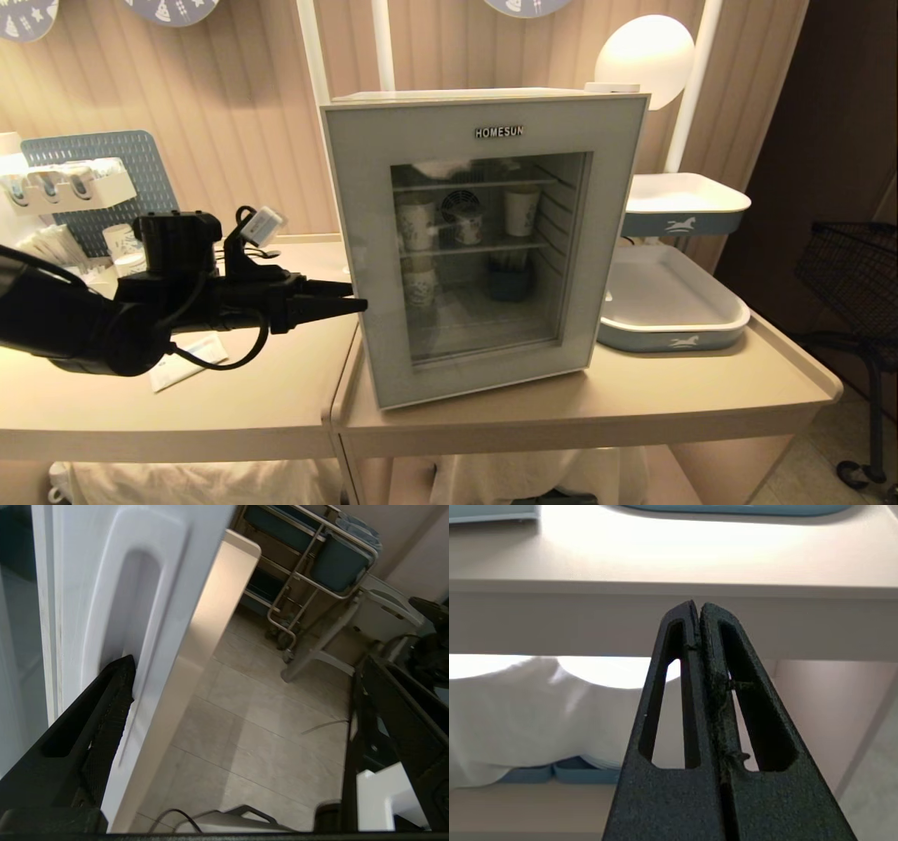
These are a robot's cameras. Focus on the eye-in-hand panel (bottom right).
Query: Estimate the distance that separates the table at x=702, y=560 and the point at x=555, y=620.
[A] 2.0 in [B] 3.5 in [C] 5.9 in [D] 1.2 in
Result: C
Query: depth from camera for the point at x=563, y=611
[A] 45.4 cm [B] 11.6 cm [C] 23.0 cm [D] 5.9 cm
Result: A
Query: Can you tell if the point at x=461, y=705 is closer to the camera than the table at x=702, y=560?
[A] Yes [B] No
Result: B
